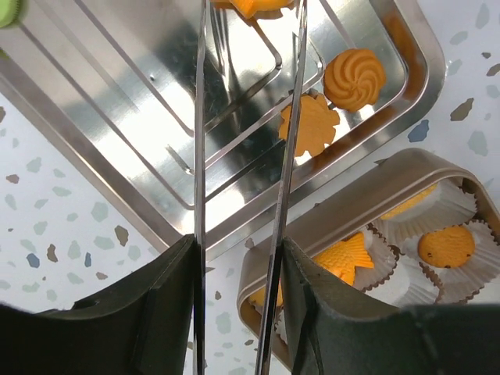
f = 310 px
1. I need the width of the swirl @ (355, 76).
Looks like 3.9 cm.
2. Depth reading at the swirl @ (355, 76)?
Looks like 20.1 cm.
3. how far apart the swirl @ (355, 76) and the steel tray @ (98, 72)
About 18.3 cm.
4. Please tell me the depth of the steel tray @ (98, 72) as seen from the camera.
The camera is 22.2 cm from the steel tray @ (98, 72).
